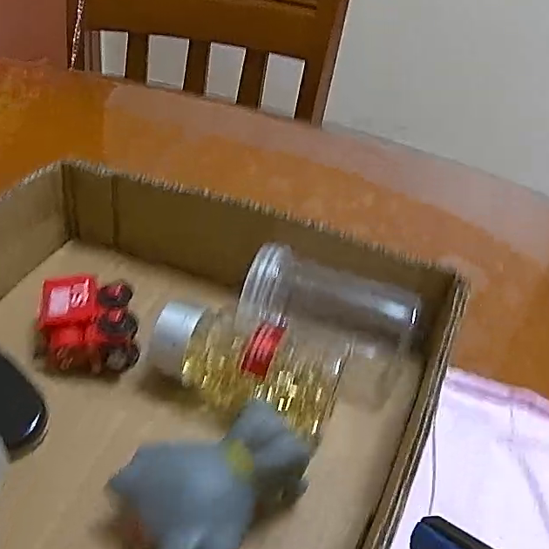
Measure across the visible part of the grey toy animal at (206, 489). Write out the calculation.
Real size: about 7.1 cm
Edges: (142, 526), (300, 437)
Size in pixels = sqrt((300 - 142)^2 + (526 - 437)^2) = 181 px
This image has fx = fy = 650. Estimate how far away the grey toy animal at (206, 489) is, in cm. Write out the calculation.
Distance = focal length * real size / size in pixels = 650 * 7.1 / 181 = 25.5 cm
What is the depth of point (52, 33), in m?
2.009
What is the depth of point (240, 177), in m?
0.506
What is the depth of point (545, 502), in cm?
30.4
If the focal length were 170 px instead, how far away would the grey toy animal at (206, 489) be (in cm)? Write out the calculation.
Distance = focal length * real size / size in pixels = 170 * 7.1 / 181 = 6.7 cm
